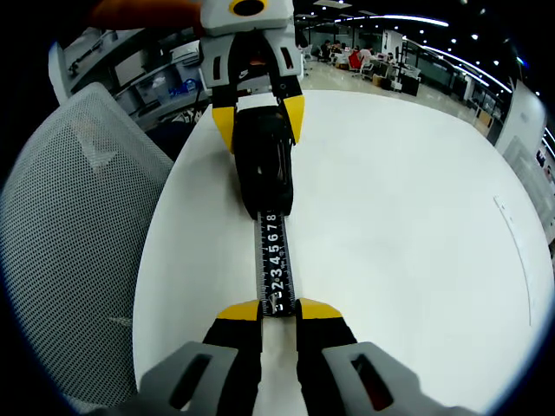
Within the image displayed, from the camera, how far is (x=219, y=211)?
183 millimetres

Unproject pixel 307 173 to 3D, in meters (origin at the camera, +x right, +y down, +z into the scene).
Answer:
(0.031, -0.047, 0.208)

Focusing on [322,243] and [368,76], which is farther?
[368,76]

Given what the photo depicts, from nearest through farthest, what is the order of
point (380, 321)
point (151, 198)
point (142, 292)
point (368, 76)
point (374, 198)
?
point (380, 321), point (142, 292), point (374, 198), point (151, 198), point (368, 76)

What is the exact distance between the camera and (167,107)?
2.439ft

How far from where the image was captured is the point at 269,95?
16.01 inches

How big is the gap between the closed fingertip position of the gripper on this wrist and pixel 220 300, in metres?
0.05

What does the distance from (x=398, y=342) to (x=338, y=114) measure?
36.9cm

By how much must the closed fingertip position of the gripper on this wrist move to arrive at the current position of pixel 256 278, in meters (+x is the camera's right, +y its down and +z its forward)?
(-0.023, -0.011, 0.013)

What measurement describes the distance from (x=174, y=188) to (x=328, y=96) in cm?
41.1

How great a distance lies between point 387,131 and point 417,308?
0.988 ft

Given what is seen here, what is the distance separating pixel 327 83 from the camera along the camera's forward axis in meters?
2.94

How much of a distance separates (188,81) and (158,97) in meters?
0.20

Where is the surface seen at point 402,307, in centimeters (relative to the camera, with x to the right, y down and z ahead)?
(10.0, 7.6, 11.2)

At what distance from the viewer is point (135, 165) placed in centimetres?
18.9

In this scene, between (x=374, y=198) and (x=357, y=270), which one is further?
(x=374, y=198)

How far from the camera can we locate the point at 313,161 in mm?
221

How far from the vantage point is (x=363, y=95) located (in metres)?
0.41

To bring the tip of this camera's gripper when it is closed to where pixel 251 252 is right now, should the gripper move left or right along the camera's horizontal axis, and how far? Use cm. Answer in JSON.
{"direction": "left", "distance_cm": 2.9}

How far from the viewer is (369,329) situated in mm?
106

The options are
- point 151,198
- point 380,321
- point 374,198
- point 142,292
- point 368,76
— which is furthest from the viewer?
point 368,76

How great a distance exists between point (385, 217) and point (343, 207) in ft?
0.15

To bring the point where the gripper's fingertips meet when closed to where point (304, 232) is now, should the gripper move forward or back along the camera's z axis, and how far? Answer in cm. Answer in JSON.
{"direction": "forward", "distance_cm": 3.6}

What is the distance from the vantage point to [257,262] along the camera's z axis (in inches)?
5.81

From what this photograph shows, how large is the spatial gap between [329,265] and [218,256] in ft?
0.31

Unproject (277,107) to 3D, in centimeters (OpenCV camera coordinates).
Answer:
(-0.3, -9.7, 14.6)

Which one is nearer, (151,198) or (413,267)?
(413,267)
